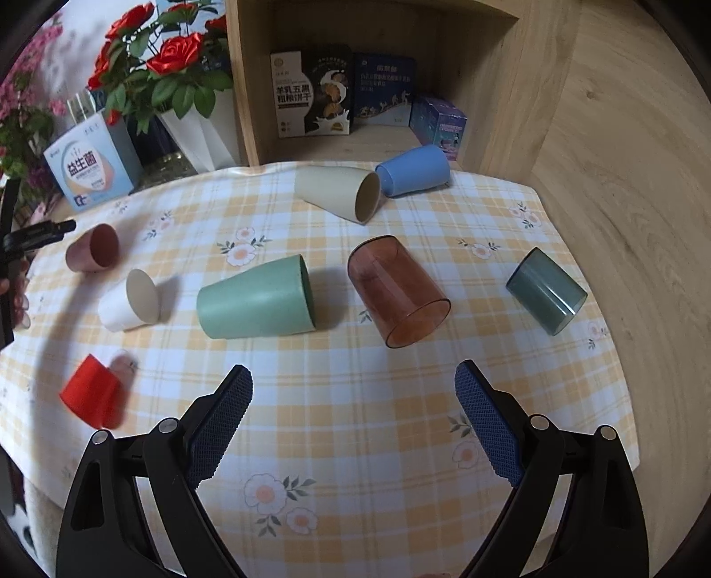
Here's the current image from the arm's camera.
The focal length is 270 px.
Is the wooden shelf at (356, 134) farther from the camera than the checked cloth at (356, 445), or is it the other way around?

the wooden shelf

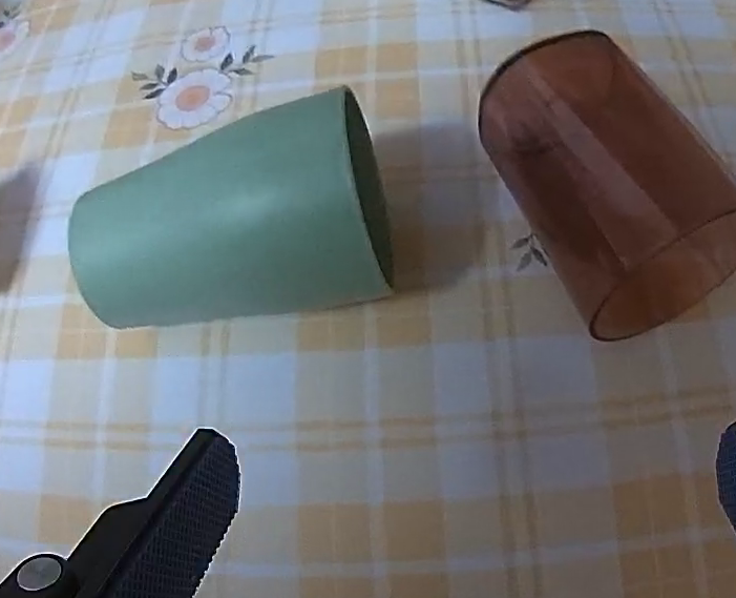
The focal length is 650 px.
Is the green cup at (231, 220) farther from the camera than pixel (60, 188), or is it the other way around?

pixel (60, 188)

